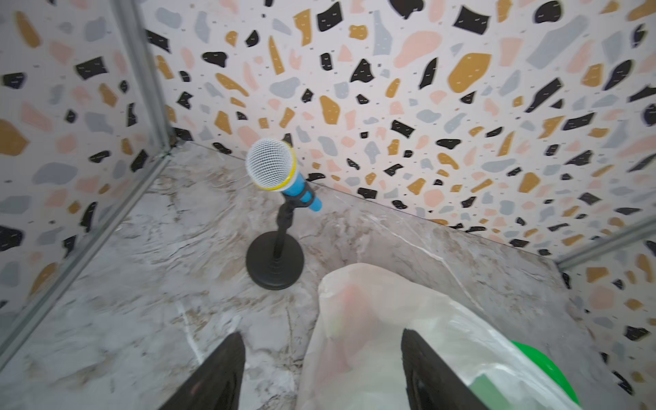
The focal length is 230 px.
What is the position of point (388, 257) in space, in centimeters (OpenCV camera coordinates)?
(15.2, 9.6, 54.1)

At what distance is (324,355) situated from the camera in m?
0.361

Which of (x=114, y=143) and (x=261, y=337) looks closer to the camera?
(x=261, y=337)

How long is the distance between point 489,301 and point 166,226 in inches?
28.57

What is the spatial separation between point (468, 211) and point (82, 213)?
869 mm

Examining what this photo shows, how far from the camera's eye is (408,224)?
619 millimetres

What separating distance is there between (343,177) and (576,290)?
76.5 cm

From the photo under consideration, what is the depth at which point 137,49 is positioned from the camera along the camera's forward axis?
0.417m

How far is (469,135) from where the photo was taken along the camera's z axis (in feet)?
1.595

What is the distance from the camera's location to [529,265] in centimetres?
66.0

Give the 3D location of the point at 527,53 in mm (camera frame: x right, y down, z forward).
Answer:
(329, -243, 374)

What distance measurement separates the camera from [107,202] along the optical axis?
1.530ft

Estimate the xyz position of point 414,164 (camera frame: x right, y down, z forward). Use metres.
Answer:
(0.219, -0.111, 0.555)

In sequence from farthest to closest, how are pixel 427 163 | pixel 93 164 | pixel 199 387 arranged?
pixel 427 163, pixel 93 164, pixel 199 387

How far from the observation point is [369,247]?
54.1cm

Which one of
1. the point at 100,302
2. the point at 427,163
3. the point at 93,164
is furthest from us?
the point at 427,163

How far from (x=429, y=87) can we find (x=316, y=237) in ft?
1.168

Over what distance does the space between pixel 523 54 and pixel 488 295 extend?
18.55 inches

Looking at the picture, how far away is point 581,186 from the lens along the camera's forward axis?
0.534 metres

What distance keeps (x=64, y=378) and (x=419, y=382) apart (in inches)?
17.82

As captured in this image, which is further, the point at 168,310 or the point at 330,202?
the point at 330,202

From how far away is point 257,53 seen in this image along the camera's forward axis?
420 mm

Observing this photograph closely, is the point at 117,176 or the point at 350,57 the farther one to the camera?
the point at 117,176
